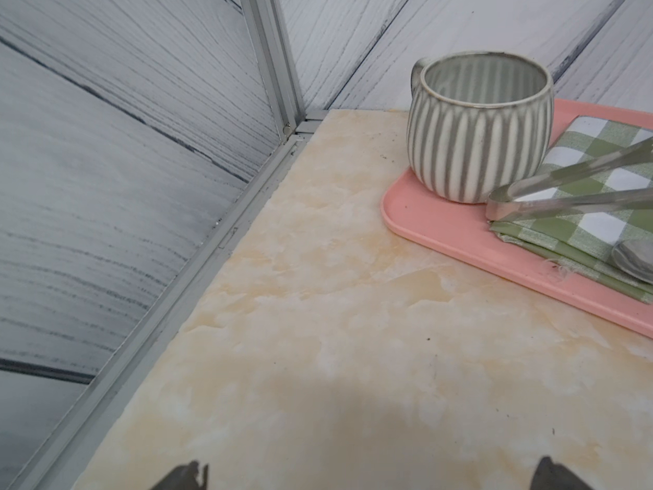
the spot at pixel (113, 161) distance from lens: 28.8 cm
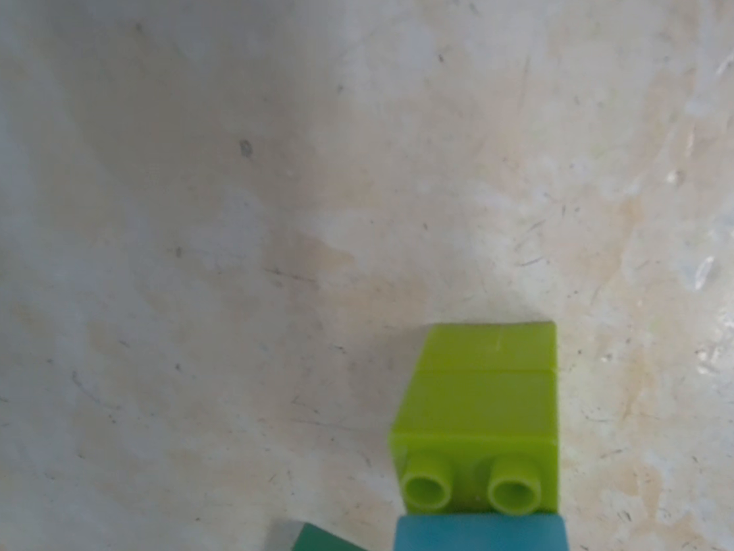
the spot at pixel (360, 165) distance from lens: 9.5 cm
